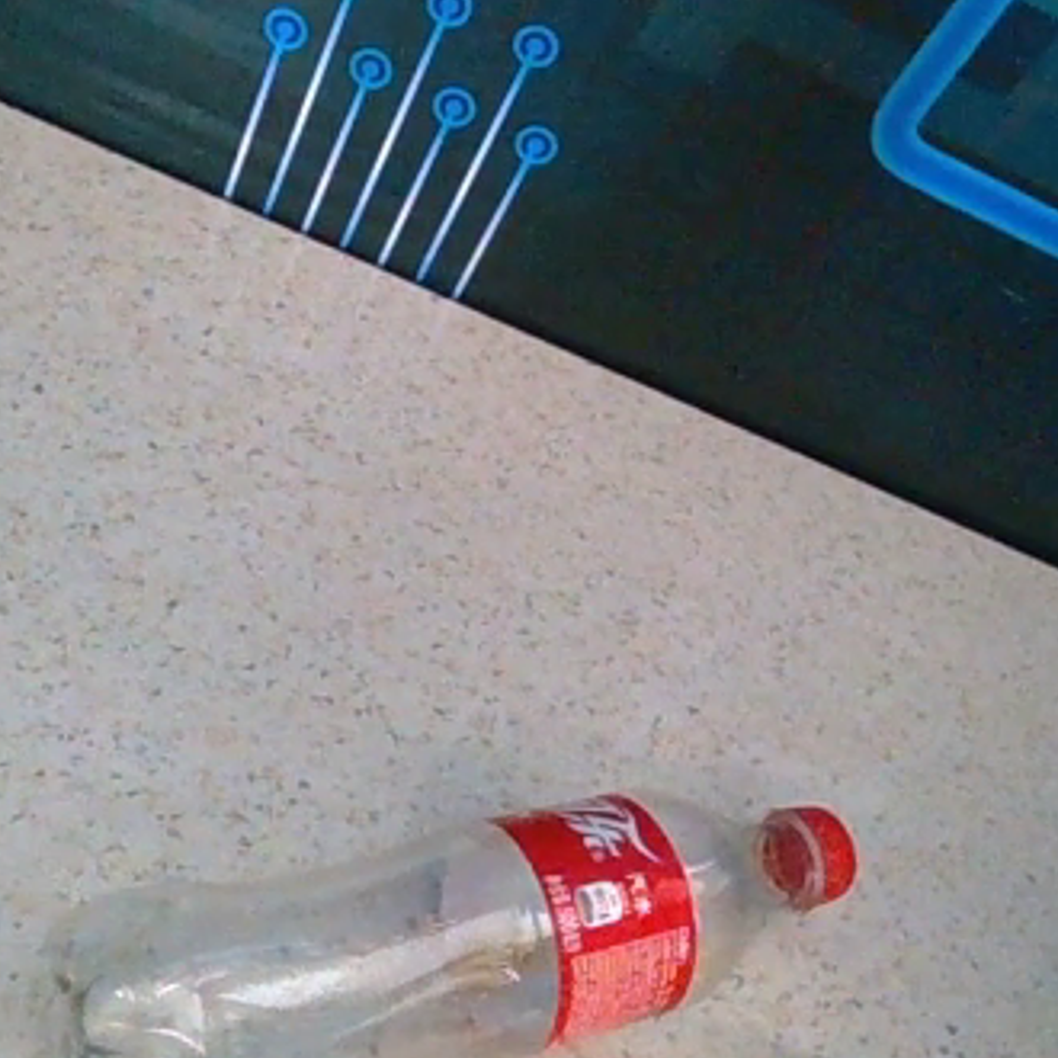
Tell me the width of the bottle at (556, 924) in the real world.
A: 11 cm
B: 6 cm
C: 21 cm
D: 3 cm
B: 6 cm
Find the distance between the bottle at (556, 924) and the camera.
A: 15 cm
B: 140 cm
C: 32 cm
D: 67 cm
C: 32 cm
